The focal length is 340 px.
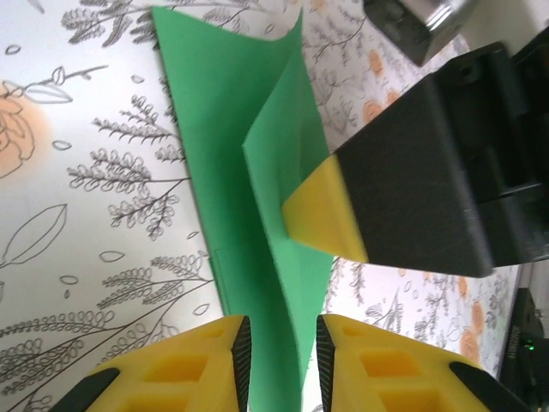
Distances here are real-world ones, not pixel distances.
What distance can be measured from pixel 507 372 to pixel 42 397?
0.383m

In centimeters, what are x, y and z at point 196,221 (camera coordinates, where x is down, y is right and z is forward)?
(0.6, -3.1, 12.7)

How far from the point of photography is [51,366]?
0.089 meters

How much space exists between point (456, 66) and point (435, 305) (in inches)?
7.90

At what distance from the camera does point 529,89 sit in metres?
0.097

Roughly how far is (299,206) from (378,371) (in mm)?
64

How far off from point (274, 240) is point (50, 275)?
0.233 feet

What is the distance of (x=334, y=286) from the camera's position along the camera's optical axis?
0.175m

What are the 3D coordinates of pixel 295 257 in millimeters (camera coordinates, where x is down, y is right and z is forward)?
(22, 8, 146)

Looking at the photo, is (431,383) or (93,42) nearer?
(431,383)

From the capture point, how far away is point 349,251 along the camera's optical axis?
10.6cm

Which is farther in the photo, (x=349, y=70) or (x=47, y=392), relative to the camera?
(x=349, y=70)

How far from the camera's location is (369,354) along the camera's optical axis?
0.069 m

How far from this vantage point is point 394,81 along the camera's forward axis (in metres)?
0.276

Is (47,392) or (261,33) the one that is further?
(261,33)

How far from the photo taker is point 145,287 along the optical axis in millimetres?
110

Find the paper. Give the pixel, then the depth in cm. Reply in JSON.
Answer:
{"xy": [225, 129], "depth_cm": 14.3}

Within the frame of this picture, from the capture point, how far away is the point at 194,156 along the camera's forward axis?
13.0 centimetres
